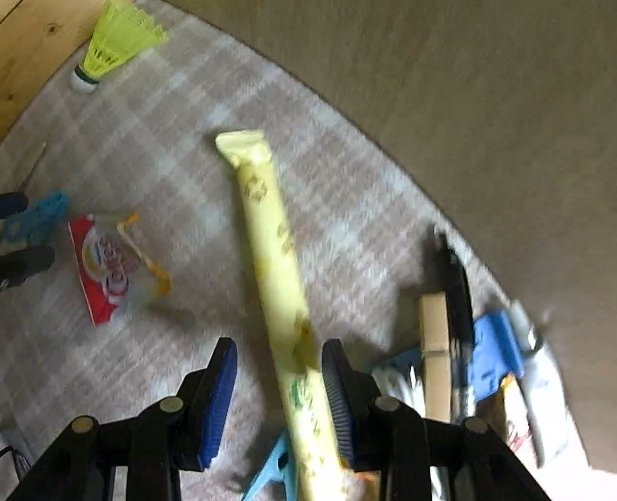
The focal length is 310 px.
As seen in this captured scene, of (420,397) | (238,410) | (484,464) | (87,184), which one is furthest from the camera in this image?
(87,184)

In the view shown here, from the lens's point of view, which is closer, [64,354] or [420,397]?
[420,397]

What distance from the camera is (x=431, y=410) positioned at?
108 millimetres

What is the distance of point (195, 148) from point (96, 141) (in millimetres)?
81

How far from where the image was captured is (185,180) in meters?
0.149

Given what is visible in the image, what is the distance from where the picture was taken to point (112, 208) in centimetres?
15.0

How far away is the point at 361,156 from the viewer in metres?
0.146

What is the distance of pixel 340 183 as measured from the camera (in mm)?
144

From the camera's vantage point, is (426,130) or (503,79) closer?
(503,79)

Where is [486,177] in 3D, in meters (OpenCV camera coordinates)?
(0.070, -0.029, 0.102)

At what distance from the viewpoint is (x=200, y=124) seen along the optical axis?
154 millimetres

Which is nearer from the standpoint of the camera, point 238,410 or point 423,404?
point 423,404

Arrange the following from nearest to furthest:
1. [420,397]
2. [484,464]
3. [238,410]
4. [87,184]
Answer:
1. [484,464]
2. [420,397]
3. [238,410]
4. [87,184]

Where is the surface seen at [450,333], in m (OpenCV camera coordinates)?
(0.062, 0.035, 0.119)

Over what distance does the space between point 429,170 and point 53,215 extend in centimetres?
21.9

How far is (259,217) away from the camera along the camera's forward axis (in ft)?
0.431

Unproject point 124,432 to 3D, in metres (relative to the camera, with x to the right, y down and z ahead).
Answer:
(-0.049, 0.050, 0.062)

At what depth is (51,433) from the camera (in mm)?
130

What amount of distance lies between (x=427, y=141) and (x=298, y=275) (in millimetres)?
82

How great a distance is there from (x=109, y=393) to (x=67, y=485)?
0.122m

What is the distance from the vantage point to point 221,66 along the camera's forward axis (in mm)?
160

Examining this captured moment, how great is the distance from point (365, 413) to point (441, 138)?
0.102 meters

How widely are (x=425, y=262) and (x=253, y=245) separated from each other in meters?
0.079
